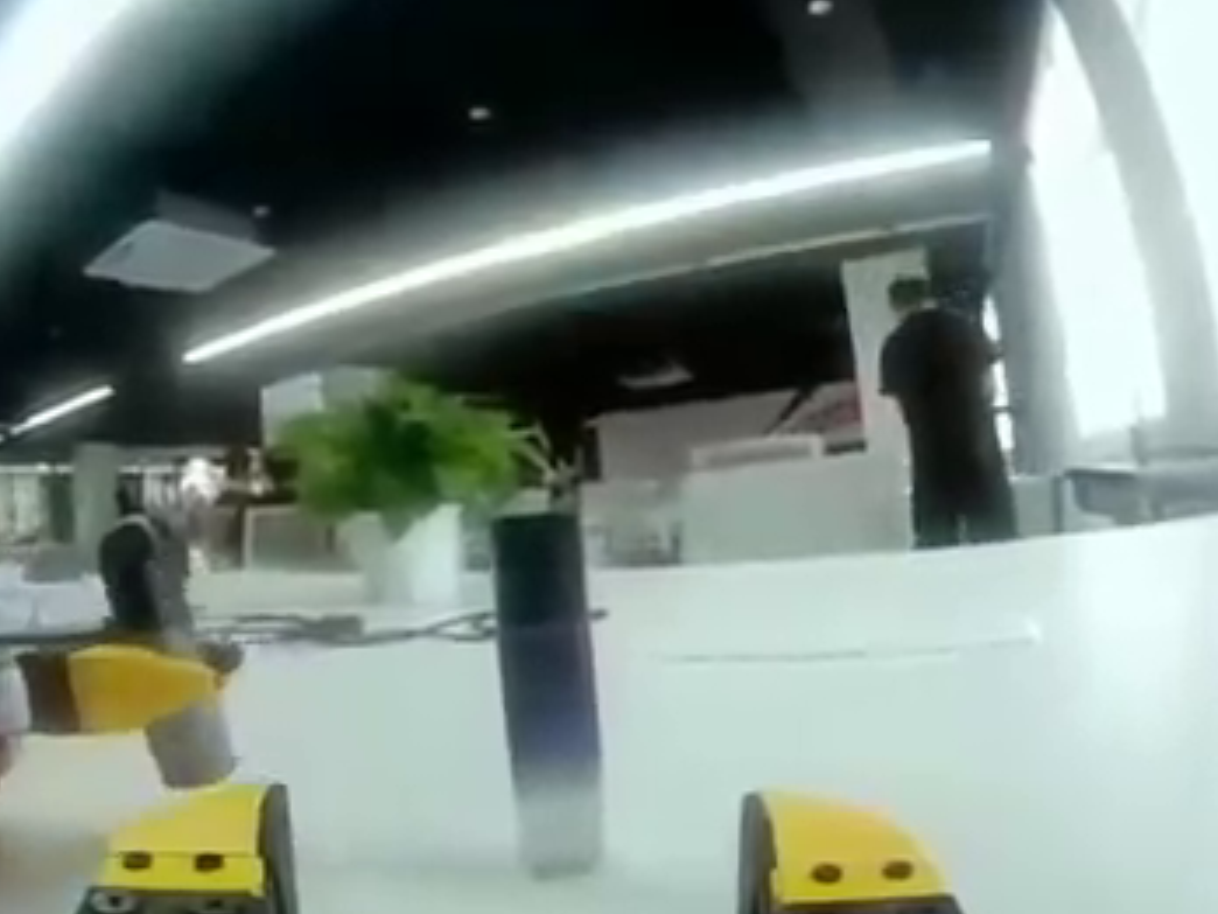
- Is `depth(the tall dark cylinder @ 547,656) - depth(the green plant)` negative or positive? Answer in JSON.
- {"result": "negative"}
- After a left-right mirror of this image, would the green plant sit in the right or left half? Answer in JSON.
- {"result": "right"}
- To drag the green plant toward the middle of the image, which side of it do you hold, left or right? Answer in JSON.
- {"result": "right"}
- Once the picture is rotated 180 degrees, which would have the smaller top-origin y pixel value, the green plant or the tall dark cylinder @ 547,656? Answer in JSON.
- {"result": "the tall dark cylinder"}
